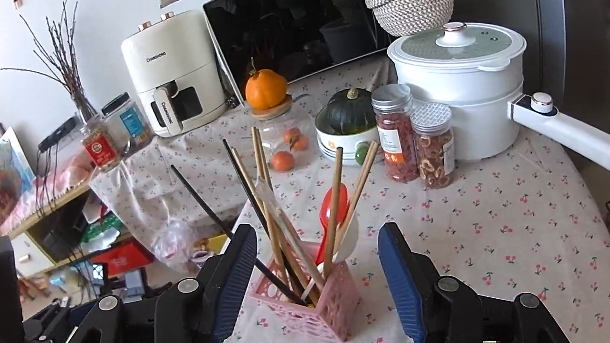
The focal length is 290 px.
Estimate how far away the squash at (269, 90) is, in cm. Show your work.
True span ≈ 7.6 cm
Opposite edges: (246, 83), (286, 95)
Span in pixels = sqrt((286 - 246)^2 + (95 - 83)^2) = 42 px
Depth = focal length * true span / span in pixels = 290 * 7.6 / 42 = 52.5 cm
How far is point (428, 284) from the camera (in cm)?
7.6
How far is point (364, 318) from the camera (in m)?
0.290
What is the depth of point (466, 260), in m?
0.304
